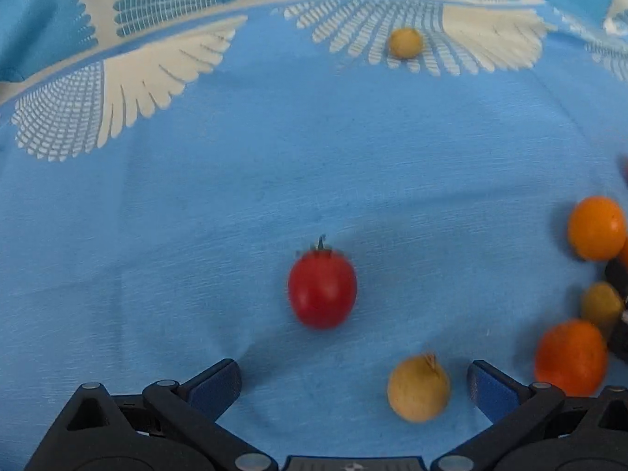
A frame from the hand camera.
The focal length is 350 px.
**If you edit the photo so the small tan fruit at column 419, row 389 and the red tomato at column 321, row 286 trade places, would the small tan fruit at column 419, row 389 then be on the left or right of the red tomato at column 321, row 286?**
left

**Suppose the image is rotated so its right edge becomes the top edge. Would the red tomato at column 321, row 286 be below or above the small tan fruit at column 419, row 389?**
below

**To put the blue cloth at column 171, row 161 at the image centre by sliding the object itself, should it move right or left?**
right

